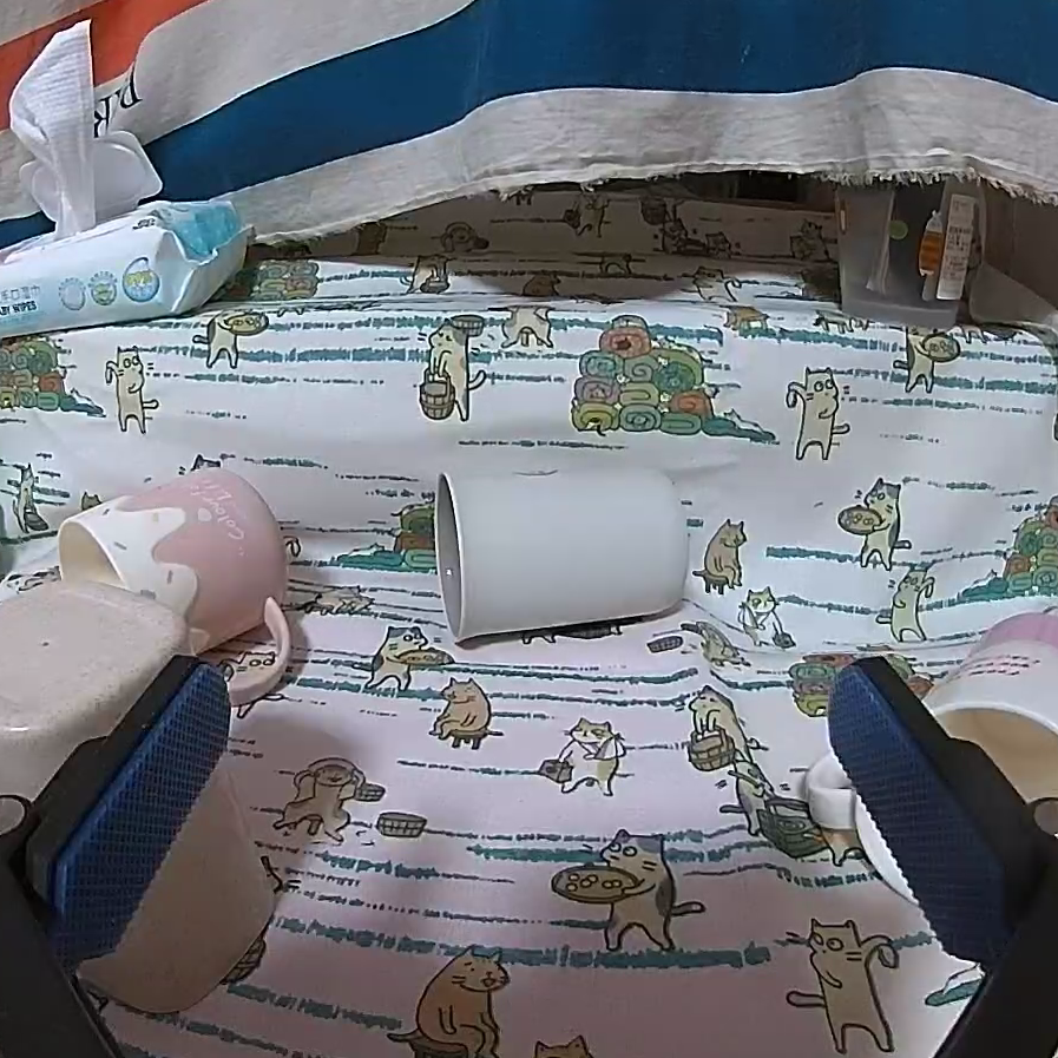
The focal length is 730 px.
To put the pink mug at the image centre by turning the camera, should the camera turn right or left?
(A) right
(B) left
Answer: (B) left
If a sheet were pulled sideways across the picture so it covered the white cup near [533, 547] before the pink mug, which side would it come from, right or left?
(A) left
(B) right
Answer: (B) right
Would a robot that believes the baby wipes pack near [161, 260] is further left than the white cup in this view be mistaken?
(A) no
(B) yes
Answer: (A) no
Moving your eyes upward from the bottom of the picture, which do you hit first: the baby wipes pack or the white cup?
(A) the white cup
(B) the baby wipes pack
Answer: (A) the white cup
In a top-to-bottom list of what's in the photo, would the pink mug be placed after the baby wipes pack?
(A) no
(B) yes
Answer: (B) yes
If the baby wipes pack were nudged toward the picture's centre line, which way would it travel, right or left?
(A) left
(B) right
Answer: (B) right
